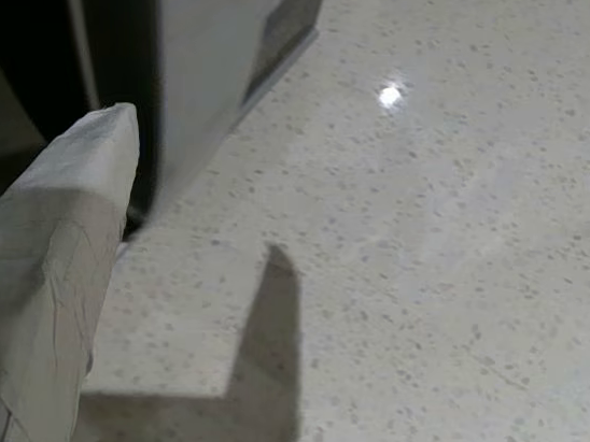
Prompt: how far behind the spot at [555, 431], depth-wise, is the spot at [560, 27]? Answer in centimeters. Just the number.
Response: 8.9

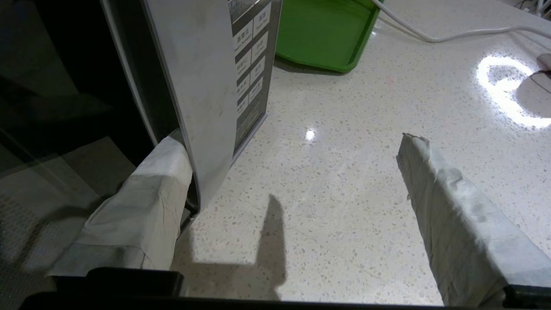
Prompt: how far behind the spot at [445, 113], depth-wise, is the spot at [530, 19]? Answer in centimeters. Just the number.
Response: 13.7

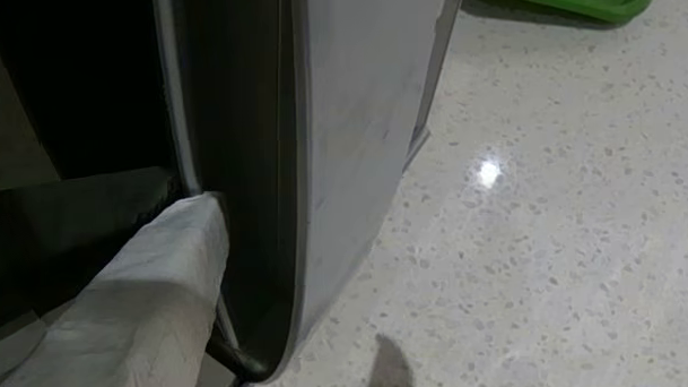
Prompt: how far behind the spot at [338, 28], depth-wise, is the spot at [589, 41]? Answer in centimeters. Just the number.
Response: 23.3

